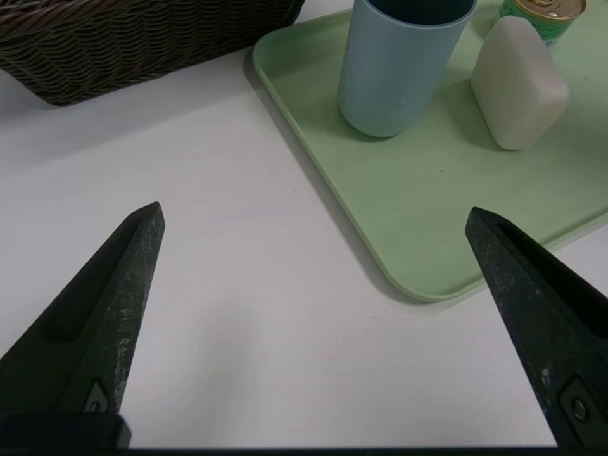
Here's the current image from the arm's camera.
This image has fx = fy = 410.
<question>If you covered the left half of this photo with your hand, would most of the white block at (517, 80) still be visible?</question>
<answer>yes</answer>
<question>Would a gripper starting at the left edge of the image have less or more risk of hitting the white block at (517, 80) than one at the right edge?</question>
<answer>less</answer>
